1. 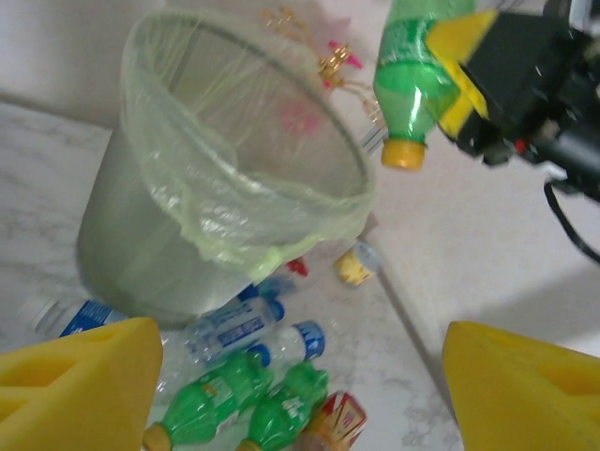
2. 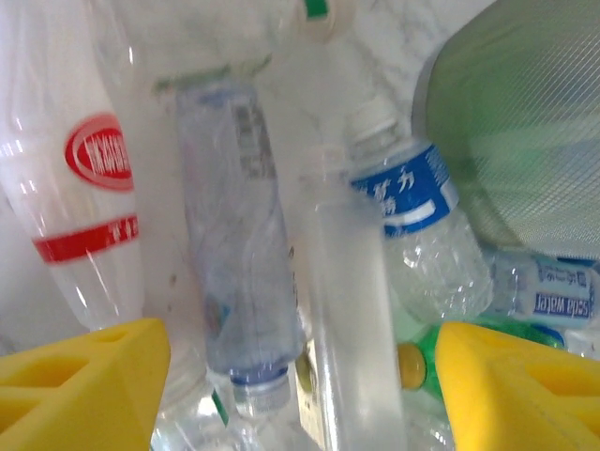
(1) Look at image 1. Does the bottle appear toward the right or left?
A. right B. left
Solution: B
